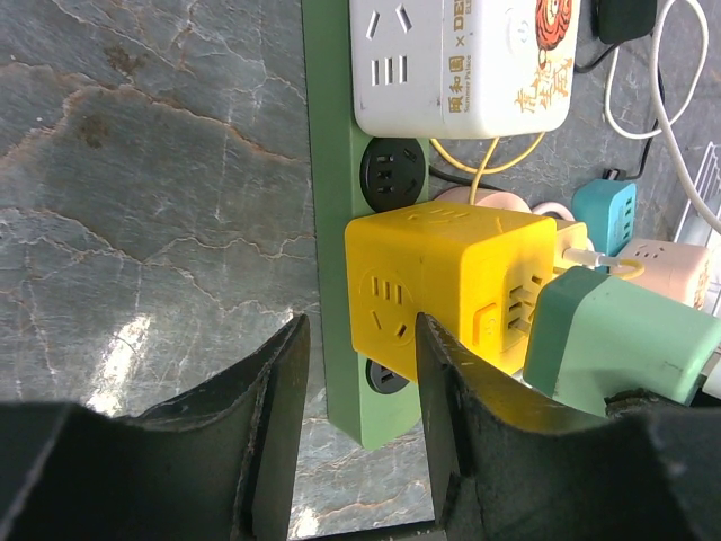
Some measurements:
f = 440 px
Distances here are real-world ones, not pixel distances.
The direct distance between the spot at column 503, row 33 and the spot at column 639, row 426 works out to 4.6 inches.
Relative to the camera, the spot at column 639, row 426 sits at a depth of 1.3 inches.
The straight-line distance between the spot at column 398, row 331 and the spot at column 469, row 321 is 1.2 inches.
